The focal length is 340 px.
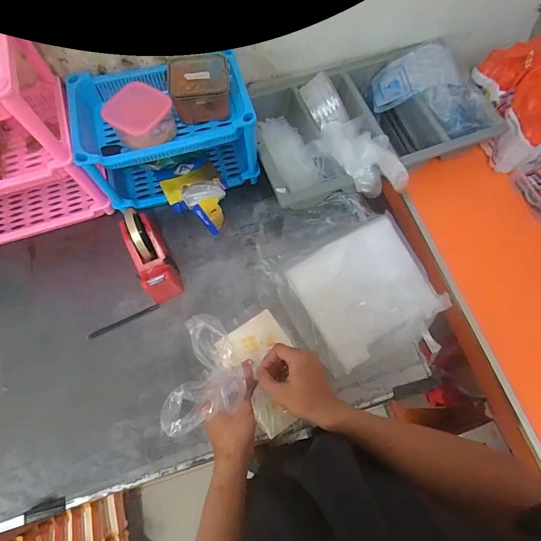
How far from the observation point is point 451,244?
0.967 m

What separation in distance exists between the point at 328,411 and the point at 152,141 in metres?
0.522

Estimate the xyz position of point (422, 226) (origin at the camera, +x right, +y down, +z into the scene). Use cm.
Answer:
(31.8, -9.2, 71.2)

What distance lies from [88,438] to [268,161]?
0.603 metres

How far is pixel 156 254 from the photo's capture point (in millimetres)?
630

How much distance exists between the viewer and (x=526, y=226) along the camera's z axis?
2.443ft

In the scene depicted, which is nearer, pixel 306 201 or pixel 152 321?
pixel 152 321

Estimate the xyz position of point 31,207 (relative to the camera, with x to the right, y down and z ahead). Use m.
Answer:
(-0.518, -0.137, 0.737)

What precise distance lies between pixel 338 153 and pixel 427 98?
0.274 m

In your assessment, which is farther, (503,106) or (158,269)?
(503,106)

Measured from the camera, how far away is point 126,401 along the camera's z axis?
23.78 inches

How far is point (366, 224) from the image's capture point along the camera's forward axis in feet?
2.284

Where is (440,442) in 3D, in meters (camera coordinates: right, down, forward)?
(0.188, 0.190, 0.376)

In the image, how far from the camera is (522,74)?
672mm

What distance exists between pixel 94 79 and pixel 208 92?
0.223 m

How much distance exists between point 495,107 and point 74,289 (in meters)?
0.949

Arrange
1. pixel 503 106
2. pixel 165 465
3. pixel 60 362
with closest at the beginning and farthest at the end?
pixel 165 465 → pixel 60 362 → pixel 503 106

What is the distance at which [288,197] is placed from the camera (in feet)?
2.362

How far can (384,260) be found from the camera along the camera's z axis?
0.645 metres

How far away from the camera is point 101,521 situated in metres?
0.973

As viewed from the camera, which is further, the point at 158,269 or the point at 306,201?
the point at 306,201

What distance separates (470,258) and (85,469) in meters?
1.003

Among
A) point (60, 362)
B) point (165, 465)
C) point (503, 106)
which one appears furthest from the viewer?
point (503, 106)
